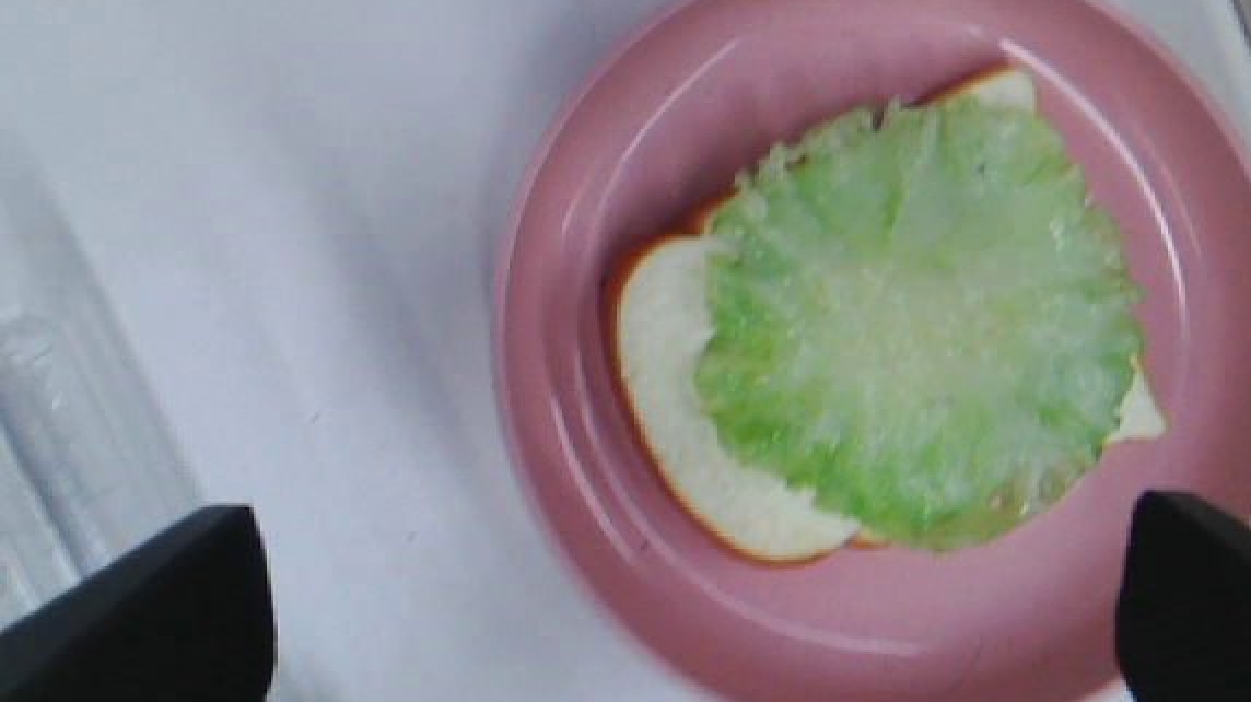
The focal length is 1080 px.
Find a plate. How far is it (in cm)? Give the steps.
Pixel: (891, 644)
Edge pixels: (630, 629), (1151, 38)
Size in the image = sqrt((1151 - 630)**2 + (629 - 38)**2) = 788 px
Real size ~ 19.9 cm
Depth = focal length * real size / size in the image = 1080 * 19.9 / 788 = 27.3 cm
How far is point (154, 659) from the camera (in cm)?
9.6
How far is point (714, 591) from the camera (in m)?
0.287
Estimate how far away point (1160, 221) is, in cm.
30.2
